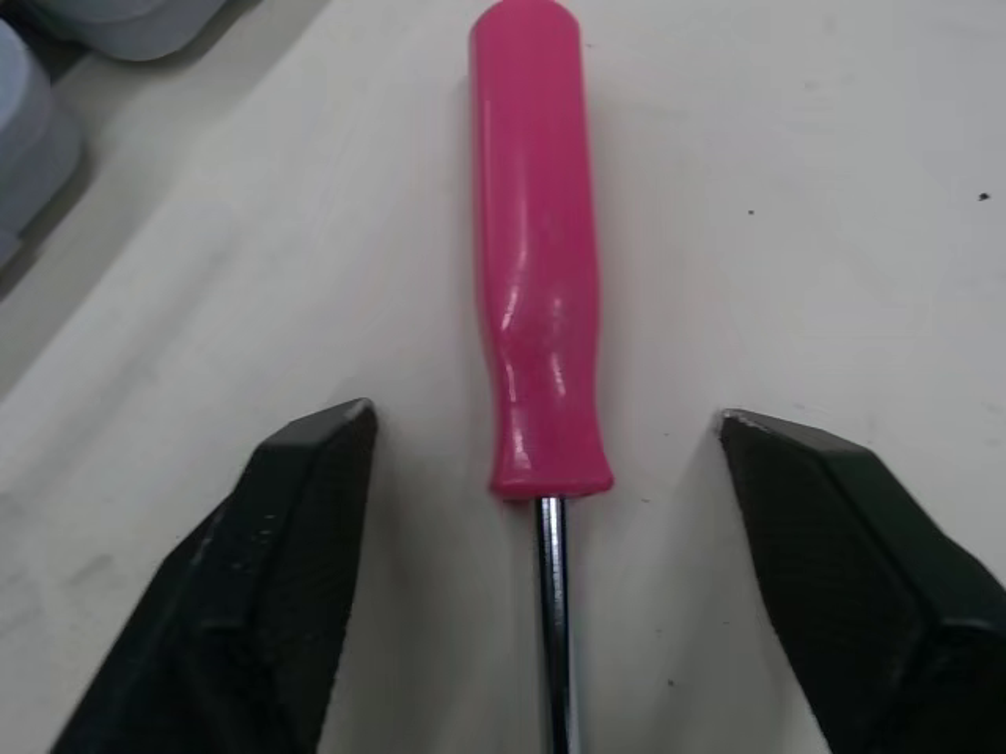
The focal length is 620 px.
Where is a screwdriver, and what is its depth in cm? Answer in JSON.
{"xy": [535, 236], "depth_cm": 9.6}
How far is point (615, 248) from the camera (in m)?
0.115
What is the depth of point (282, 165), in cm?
11.9
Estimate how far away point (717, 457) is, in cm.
10.3
